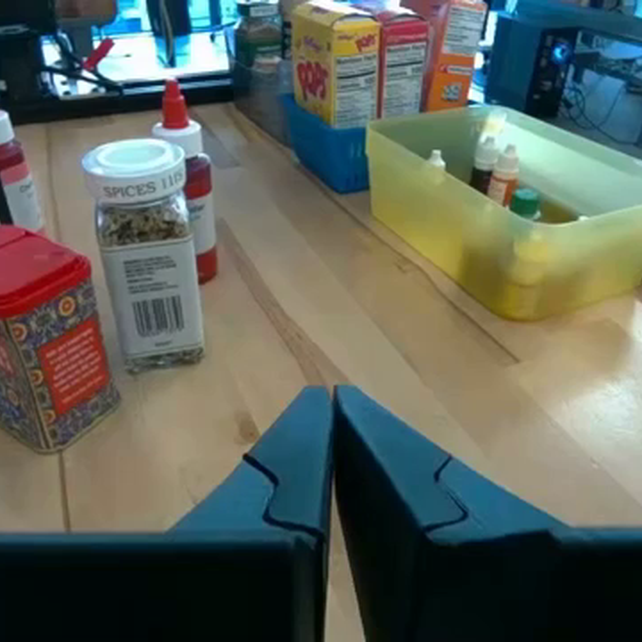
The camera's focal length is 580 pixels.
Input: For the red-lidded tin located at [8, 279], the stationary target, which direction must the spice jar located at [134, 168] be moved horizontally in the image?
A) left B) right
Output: A
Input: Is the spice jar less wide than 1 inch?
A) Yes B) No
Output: B
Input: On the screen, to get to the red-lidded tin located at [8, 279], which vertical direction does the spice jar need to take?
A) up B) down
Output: B
